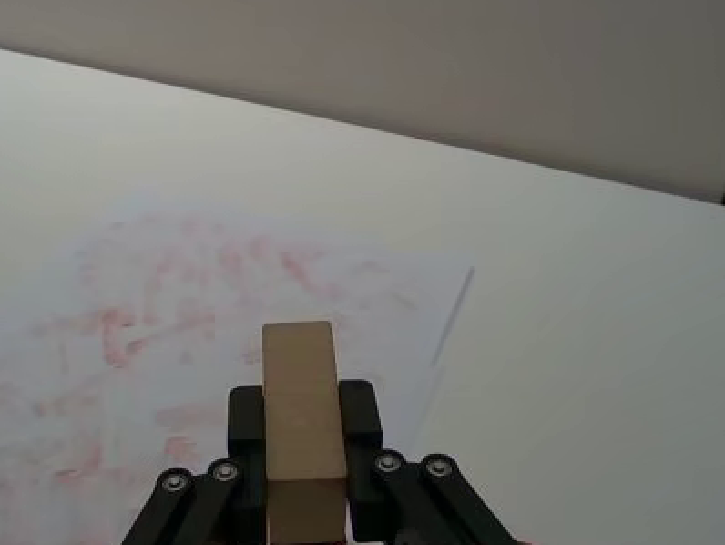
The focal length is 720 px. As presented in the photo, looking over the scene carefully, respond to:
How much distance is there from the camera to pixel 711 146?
16.74 inches

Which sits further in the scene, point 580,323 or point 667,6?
point 667,6

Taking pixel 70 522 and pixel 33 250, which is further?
pixel 33 250

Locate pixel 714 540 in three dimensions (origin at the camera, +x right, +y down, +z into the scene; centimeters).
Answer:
(11.7, 8.9, 25.8)

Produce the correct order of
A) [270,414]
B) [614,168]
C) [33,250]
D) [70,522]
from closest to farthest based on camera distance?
[270,414], [70,522], [33,250], [614,168]

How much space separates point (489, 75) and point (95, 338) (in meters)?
0.28

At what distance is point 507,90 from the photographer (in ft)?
1.46

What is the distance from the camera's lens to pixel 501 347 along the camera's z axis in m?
0.32

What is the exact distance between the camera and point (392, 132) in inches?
19.35

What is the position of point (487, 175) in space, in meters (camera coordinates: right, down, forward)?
(0.075, -0.059, 0.442)

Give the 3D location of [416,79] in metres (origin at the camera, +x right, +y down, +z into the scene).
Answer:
(0.034, -0.125, 0.462)

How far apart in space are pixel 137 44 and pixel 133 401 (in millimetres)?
341

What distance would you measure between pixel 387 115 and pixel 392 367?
0.23 m

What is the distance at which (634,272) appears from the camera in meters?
0.37

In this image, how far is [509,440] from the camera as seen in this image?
284mm

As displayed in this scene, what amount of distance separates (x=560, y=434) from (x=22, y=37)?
52.1cm

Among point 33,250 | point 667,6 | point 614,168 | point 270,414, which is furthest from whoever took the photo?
point 614,168

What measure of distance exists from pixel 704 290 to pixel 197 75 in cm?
36.4

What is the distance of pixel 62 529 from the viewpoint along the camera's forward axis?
0.23 metres

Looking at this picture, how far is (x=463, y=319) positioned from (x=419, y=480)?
0.631ft

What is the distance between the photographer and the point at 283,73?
0.49 metres

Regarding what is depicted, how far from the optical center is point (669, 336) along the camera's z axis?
0.34 metres

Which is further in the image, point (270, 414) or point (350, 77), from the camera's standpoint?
point (350, 77)
